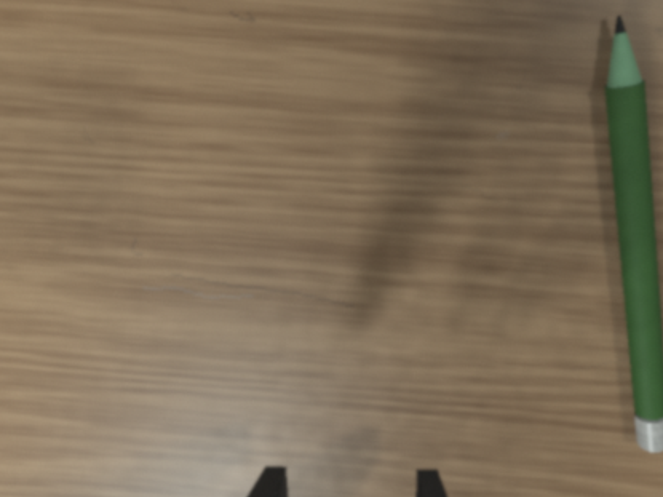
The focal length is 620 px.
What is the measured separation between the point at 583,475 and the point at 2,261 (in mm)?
161

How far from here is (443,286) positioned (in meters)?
0.151

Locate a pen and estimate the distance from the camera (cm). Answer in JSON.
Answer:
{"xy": [638, 242], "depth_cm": 13.2}

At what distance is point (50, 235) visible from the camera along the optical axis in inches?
6.24

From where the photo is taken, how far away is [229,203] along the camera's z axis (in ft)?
0.491

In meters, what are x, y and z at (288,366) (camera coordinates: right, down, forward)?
(-0.011, 0.031, 0.164)

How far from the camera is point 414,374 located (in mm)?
161

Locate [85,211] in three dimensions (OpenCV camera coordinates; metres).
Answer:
(-0.058, -0.009, 0.155)

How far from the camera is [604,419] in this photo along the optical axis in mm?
159

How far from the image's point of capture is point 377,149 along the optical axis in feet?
0.460

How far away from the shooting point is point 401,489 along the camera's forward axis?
175mm

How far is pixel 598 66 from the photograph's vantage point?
0.417ft
